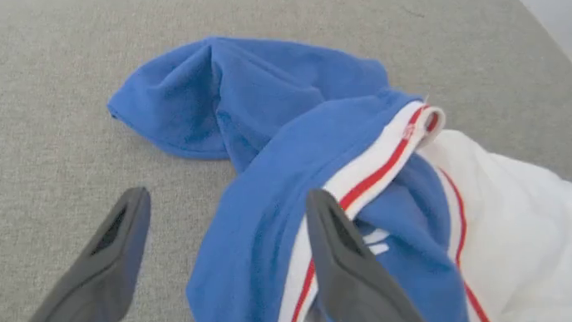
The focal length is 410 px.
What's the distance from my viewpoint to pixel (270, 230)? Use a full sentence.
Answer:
The camera is separated from pixel (270, 230) by 179 mm.
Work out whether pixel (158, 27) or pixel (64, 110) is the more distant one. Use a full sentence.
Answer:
Between pixel (158, 27) and pixel (64, 110), the more distant from the lens is pixel (158, 27).
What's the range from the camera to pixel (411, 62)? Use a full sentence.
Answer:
The range from the camera to pixel (411, 62) is 330 mm.
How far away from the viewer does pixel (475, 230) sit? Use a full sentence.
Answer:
Looking through the camera, pixel (475, 230) is about 236 mm away.
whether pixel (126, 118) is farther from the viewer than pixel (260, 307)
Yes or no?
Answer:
yes
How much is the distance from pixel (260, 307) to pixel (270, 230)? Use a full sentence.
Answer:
The direct distance between pixel (260, 307) and pixel (270, 230) works out to 34 mm.
